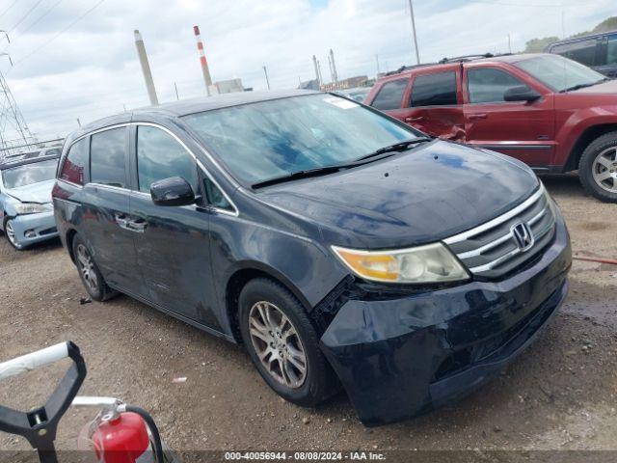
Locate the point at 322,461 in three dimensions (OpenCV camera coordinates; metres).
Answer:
(0.07, 1.11, 2.51)

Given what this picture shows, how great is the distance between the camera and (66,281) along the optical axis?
639 cm

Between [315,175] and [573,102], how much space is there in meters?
4.15

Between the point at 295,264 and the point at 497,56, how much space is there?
6.02 meters

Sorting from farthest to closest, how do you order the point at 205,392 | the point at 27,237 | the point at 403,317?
the point at 27,237 → the point at 205,392 → the point at 403,317

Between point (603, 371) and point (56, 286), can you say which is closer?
point (603, 371)

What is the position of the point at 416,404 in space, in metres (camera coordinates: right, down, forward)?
(0.48, 0.77, 2.32)

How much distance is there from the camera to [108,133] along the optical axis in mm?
4277

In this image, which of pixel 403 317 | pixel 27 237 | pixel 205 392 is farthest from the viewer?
pixel 27 237

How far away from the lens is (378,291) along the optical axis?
2.31 meters

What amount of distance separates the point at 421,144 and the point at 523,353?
153 centimetres

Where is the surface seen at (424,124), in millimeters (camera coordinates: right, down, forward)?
(1631, -1495, 7297)

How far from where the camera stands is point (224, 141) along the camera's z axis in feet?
10.6

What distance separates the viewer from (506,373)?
2883mm

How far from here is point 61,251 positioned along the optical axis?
8219 mm

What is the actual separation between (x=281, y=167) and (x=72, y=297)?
3.66 metres

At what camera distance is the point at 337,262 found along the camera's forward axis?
93.8 inches

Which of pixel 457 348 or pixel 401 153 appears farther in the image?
pixel 401 153

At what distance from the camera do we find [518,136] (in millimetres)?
6336

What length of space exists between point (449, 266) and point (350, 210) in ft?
1.77

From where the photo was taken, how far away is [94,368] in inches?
152

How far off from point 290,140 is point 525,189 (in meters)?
1.45

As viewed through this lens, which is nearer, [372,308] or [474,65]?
[372,308]
